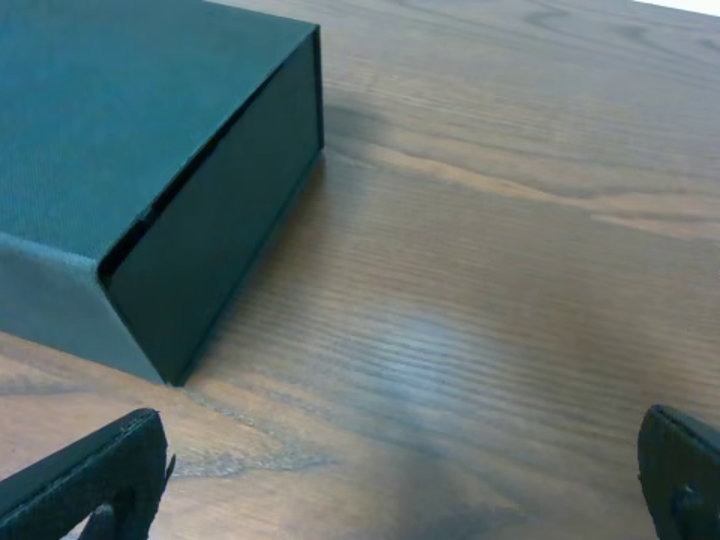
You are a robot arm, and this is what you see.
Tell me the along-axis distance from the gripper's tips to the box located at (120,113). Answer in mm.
125
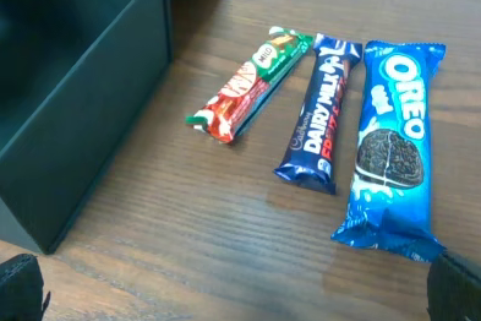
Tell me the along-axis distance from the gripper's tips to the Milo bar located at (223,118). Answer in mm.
169
